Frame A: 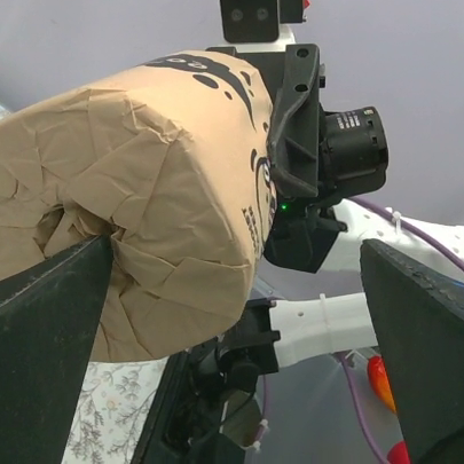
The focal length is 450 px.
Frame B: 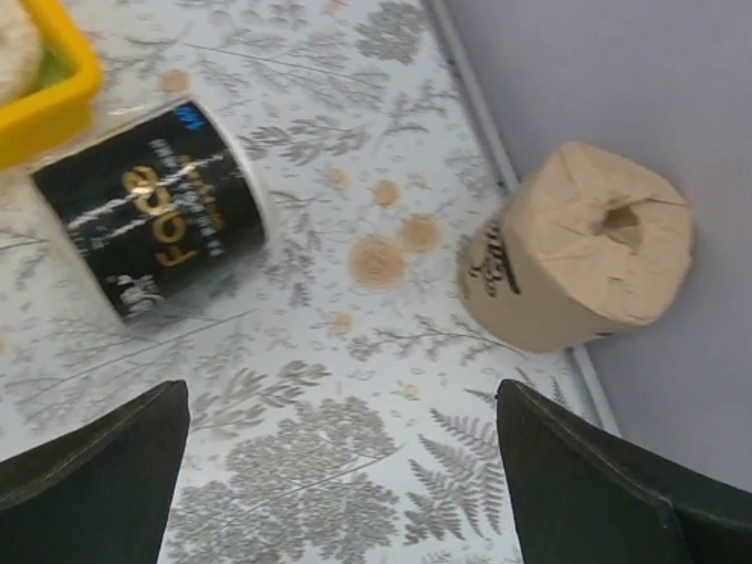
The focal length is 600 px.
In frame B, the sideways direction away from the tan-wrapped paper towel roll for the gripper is left.
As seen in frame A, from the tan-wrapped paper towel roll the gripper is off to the right.
